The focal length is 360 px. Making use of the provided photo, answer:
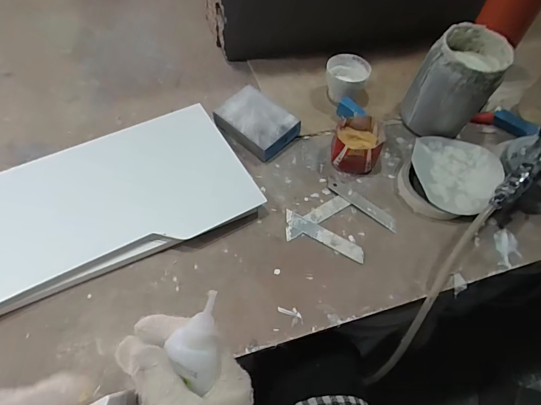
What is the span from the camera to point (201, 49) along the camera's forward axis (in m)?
0.590

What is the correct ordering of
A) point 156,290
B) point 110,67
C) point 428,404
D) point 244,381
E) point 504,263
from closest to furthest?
point 244,381
point 156,290
point 504,263
point 110,67
point 428,404

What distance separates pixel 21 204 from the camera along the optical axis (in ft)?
1.340

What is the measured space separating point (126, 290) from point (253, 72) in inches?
14.65

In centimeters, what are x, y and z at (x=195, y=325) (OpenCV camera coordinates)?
(-4.6, 7.5, 22.3)

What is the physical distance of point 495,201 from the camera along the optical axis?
0.385 meters

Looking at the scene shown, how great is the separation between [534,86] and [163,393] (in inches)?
24.92

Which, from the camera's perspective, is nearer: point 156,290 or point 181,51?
point 156,290

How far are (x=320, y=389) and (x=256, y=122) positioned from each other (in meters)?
0.331

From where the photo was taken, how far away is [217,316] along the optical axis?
14.27 inches

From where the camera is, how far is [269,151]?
0.462 meters

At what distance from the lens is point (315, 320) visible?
0.368 metres

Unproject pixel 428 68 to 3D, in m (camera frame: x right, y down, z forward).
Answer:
(0.196, -0.166, 0.448)

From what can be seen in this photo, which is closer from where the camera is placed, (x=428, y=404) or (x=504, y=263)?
(x=504, y=263)

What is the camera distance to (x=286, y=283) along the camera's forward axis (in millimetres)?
388

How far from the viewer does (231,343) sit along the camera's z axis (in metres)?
0.350

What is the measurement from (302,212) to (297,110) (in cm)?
16.8

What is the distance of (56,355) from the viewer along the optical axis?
0.339m

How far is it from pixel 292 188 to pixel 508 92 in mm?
406

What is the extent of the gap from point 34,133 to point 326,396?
48.6 centimetres

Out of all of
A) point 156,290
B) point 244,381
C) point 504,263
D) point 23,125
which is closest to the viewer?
point 244,381

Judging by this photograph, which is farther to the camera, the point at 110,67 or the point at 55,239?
the point at 110,67

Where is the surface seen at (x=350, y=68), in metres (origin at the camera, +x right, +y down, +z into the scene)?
(0.116, -0.195, 0.527)
